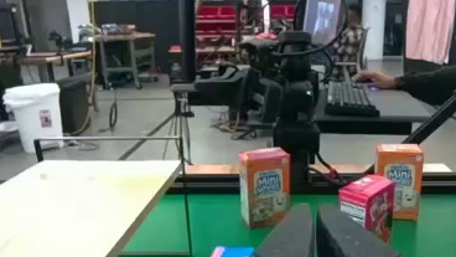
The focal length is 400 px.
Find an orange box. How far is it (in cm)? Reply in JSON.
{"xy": [264, 170], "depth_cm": 63.8}
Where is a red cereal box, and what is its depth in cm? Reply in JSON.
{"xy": [368, 194], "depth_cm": 49.3}
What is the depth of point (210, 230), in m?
0.659
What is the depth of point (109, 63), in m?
5.030
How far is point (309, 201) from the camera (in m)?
0.756
